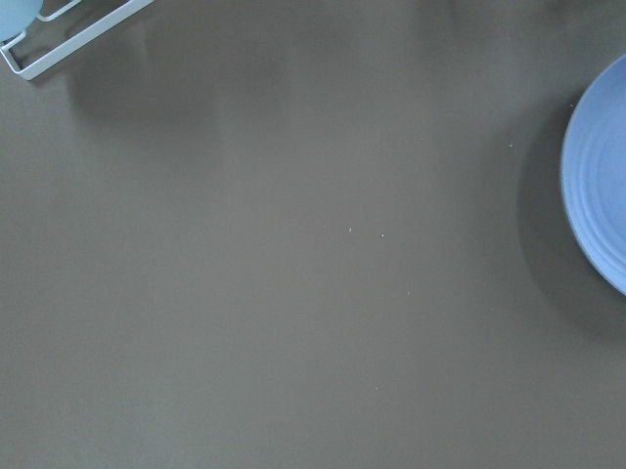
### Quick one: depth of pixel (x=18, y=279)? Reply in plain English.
The range from the camera to pixel (x=18, y=279) is 37.1 cm.

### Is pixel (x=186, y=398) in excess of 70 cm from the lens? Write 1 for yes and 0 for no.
0

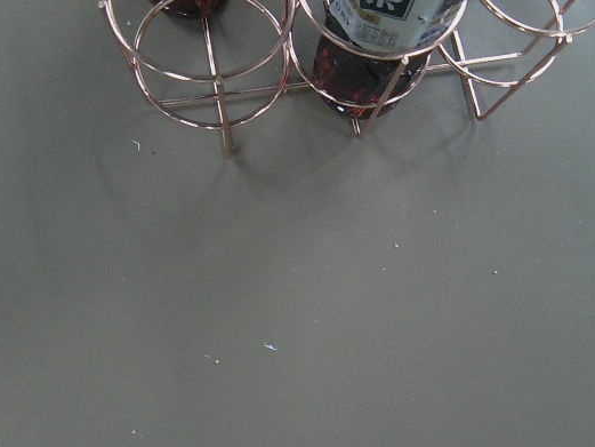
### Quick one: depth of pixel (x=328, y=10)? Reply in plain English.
The range from the camera to pixel (x=328, y=10) is 27.0 cm.

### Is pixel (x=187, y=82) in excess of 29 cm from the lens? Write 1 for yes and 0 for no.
1

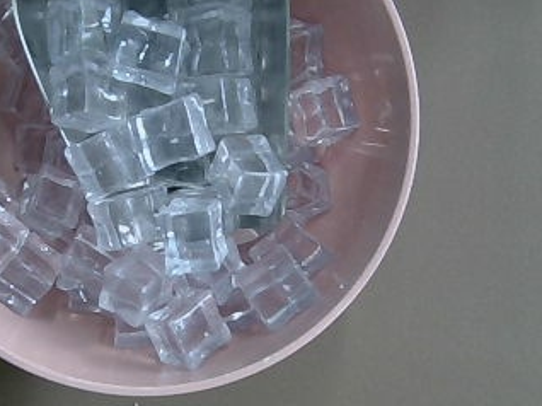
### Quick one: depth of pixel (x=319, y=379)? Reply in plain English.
The range from the camera to pixel (x=319, y=379) is 38.1 cm.

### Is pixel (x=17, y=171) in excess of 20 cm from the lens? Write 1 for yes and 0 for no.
1

